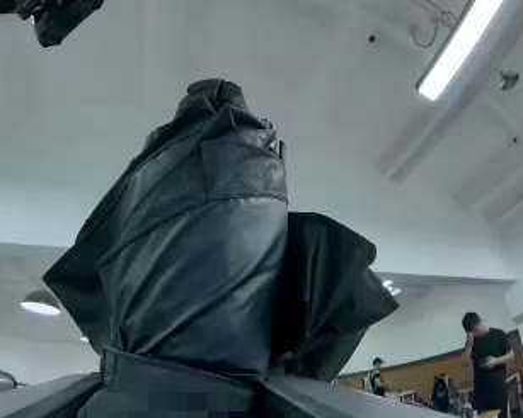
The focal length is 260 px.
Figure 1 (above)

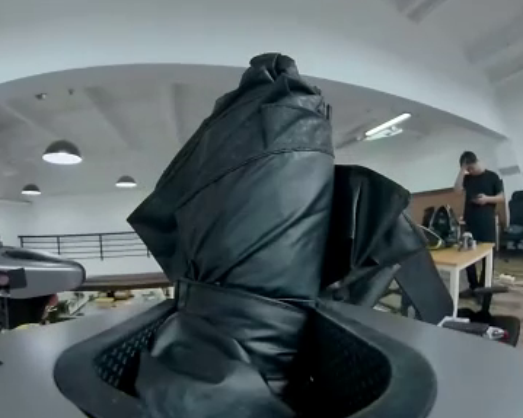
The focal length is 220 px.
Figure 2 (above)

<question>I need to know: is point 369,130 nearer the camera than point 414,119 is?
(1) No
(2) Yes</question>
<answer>1</answer>
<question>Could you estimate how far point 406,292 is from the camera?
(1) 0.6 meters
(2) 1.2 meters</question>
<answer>2</answer>
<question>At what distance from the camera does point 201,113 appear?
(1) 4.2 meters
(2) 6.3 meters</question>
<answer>1</answer>
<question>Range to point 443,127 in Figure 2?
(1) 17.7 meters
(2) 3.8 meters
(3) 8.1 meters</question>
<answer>2</answer>
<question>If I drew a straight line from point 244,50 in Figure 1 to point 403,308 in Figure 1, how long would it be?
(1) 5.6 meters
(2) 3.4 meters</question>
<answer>1</answer>
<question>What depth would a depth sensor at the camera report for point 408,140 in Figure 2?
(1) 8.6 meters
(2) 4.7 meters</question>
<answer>2</answer>
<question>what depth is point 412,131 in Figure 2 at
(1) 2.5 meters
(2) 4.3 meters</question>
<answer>2</answer>
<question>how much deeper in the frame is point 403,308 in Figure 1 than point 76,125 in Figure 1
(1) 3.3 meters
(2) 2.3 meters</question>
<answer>1</answer>
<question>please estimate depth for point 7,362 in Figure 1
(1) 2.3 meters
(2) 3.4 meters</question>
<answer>2</answer>
